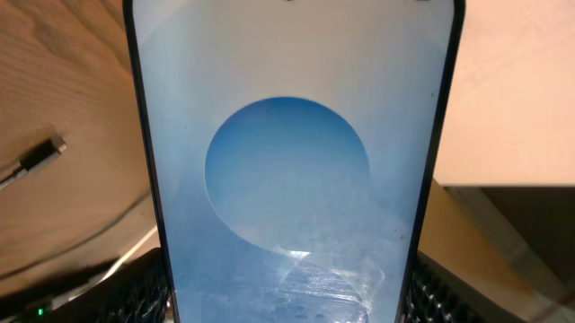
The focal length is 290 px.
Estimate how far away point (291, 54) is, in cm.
6.3
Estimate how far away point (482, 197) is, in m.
0.870
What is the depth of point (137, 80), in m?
0.065
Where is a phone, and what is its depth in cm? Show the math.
Location: (292, 89)
Edge pixels: (148, 161), (434, 161)
Span in pixels = 434 - 148 = 286 px
Actual span: about 7.1 cm
Depth = focal length * actual span / span in pixels = 290 * 7.1 / 286 = 7.2 cm
